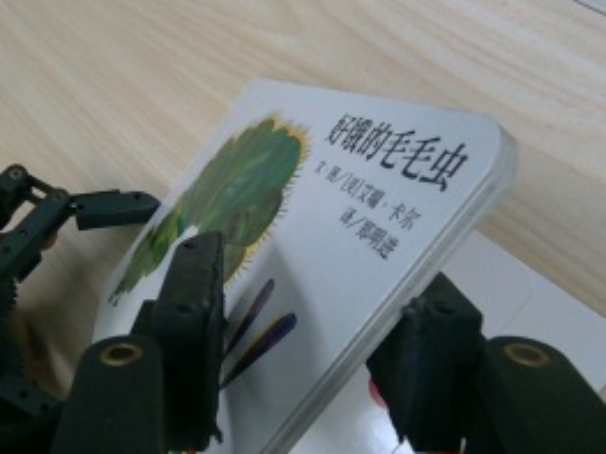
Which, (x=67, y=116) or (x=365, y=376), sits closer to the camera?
(x=365, y=376)

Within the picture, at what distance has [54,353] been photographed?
263mm

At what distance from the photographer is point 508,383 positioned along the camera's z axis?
68 mm

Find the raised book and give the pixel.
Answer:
(360, 240)

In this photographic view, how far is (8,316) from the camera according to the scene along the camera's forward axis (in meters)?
0.220

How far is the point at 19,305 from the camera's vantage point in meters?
0.276

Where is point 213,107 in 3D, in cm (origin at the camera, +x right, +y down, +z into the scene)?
(-4.7, -6.1, 25.5)

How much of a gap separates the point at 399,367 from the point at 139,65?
24.8 centimetres

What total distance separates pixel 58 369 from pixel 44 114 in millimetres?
155

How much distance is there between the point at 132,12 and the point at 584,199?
24.8 centimetres

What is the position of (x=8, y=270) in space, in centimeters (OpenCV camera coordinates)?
(-13.0, 1.9, 20.6)

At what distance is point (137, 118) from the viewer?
0.887ft

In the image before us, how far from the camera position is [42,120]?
29.4cm

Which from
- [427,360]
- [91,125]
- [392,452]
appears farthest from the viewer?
[91,125]

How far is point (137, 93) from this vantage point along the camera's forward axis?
0.896 feet

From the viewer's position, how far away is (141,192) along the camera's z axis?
0.244 m

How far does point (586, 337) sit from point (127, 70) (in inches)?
10.00

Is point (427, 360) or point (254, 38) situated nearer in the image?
point (427, 360)
